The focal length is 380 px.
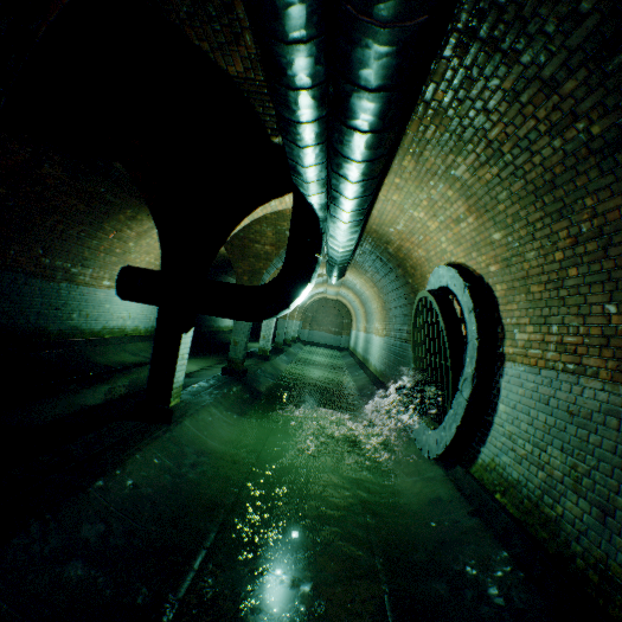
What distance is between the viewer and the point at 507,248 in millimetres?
4744

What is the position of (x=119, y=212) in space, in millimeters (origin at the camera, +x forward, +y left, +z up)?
(10612, 5337, 2719)

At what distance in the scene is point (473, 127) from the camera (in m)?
3.91

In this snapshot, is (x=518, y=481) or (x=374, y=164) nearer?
(x=374, y=164)

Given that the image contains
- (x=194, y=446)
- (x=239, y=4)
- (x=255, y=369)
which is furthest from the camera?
(x=255, y=369)

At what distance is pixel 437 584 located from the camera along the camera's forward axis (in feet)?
11.6

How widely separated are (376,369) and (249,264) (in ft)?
25.4

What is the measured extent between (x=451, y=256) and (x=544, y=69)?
12.6ft

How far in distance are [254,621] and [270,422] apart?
17.1 feet

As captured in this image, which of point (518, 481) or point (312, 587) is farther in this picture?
point (518, 481)

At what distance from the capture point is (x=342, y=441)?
8123 millimetres

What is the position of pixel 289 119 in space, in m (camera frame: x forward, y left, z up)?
(3.57, 0.20, 1.77)

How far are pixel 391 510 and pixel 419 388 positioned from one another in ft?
10.6

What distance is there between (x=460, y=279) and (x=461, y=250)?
0.51 metres

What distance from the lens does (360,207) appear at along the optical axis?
15.7ft

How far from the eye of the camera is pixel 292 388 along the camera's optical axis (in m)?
12.7

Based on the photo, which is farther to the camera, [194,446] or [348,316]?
[348,316]

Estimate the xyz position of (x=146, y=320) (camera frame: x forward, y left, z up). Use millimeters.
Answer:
(15362, 6690, -404)

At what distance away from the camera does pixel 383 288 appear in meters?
13.8

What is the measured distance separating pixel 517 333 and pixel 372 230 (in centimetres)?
500

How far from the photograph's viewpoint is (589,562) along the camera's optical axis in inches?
117

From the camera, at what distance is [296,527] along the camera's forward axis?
14.4ft

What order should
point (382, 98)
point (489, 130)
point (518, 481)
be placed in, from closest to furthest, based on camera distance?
point (382, 98), point (489, 130), point (518, 481)
